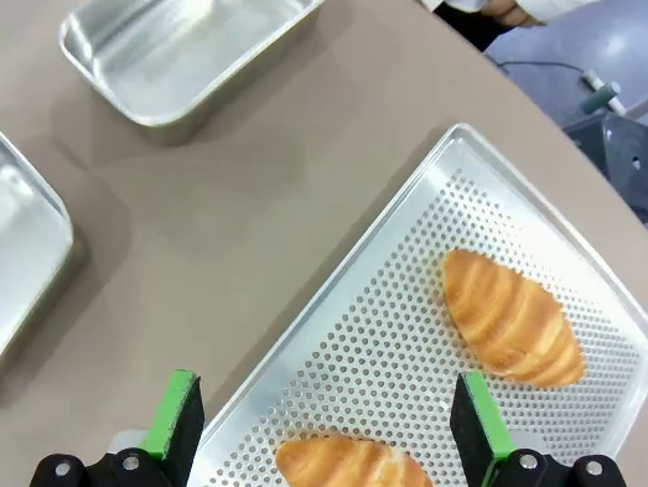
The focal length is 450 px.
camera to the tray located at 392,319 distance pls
About 31.1 cm
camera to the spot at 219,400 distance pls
About 28.3 cm
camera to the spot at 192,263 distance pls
About 29.6 cm
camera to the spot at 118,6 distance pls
About 28.3 cm
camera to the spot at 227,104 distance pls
About 31.8 cm
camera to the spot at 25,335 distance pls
About 25.9 cm
